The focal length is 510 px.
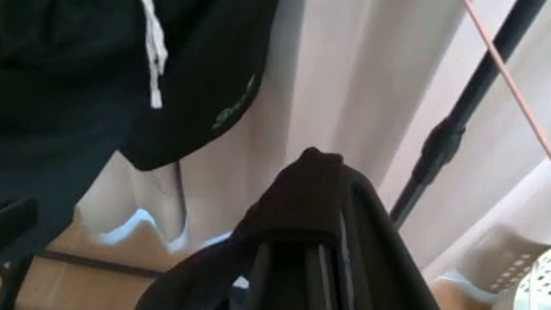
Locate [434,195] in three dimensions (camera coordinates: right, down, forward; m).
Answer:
(0.326, 0.082, 1.045)

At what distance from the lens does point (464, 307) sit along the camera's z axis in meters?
1.298

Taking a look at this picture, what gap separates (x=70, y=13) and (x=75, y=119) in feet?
0.469

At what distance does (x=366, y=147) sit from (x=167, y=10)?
0.489m

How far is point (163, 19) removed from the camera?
0.529 metres

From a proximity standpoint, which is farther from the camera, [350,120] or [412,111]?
[350,120]

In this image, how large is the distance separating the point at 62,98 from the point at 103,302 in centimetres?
87.0

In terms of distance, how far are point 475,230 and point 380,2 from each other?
545mm

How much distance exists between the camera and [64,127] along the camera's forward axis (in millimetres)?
526

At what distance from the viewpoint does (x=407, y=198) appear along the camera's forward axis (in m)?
0.620

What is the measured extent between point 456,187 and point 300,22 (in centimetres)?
50.2

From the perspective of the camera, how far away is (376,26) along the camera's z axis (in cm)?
74.3

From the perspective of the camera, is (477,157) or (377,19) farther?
(477,157)

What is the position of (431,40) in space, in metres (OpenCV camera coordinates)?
(0.200, -0.146, 0.670)

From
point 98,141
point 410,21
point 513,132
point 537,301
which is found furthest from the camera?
point 537,301

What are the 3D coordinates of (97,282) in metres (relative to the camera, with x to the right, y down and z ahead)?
(-0.441, 0.317, 1.275)

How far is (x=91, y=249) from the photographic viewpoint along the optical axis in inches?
52.18

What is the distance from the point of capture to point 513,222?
3.522 feet

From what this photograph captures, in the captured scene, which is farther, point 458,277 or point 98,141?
point 458,277

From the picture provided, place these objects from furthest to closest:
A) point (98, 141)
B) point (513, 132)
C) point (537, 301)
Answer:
point (537, 301) > point (513, 132) > point (98, 141)

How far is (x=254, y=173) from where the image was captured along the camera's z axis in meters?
1.067

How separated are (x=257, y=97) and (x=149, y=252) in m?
0.647

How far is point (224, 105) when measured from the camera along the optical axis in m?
0.716
